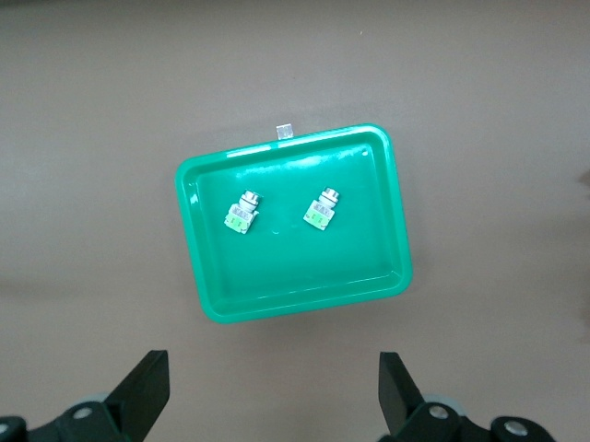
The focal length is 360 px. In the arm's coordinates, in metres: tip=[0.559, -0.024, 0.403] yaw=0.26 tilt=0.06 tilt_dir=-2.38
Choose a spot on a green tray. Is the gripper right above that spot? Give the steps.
Green tray: pixel (286, 267)
Where the gripper would land: (306, 233)
Error right in the picture ≈ -0.033 m
Error up in the picture ≈ -0.055 m
Picture right, in the arm's axes = (cos(yaw), sin(yaw)) = (cos(0.26), sin(0.26)) = (0.966, 0.257)
Picture up, in the arm's axes = (-sin(yaw), cos(yaw)) = (-0.257, 0.966)
Move = error right * picture right + error up * picture up = -0.033 * (0.966, 0.257) + (-0.055) * (-0.257, 0.966) = (-0.018, -0.062) m
Target = tip + move = (0.559, -0.024) + (-0.018, -0.062) = (0.541, -0.086) m
Distance to move = sqrt((-0.018)^2 + (-0.062)^2) = 0.065 m
Lined up (within 0.02 m)? 0.065 >= 0.02, so no
